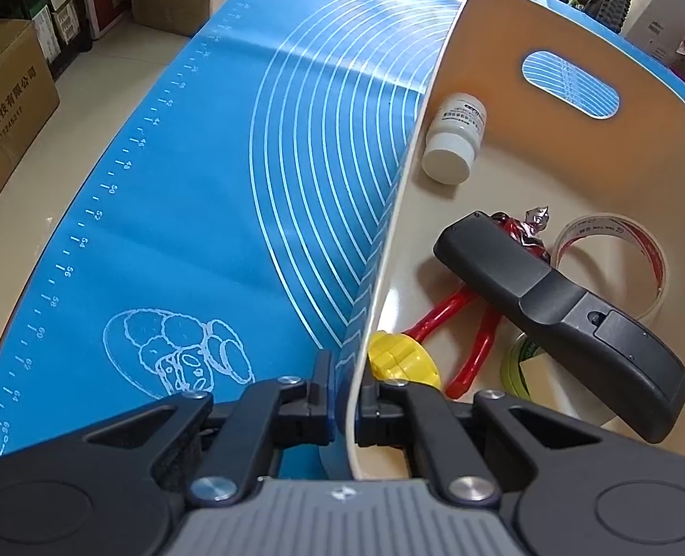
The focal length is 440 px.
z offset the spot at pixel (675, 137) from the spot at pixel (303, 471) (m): 0.037
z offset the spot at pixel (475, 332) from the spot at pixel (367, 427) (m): 0.148
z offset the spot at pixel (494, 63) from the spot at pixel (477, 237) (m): 0.039
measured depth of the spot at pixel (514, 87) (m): 0.279
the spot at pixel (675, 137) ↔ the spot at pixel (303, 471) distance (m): 0.332
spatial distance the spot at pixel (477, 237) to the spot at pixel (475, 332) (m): 0.056
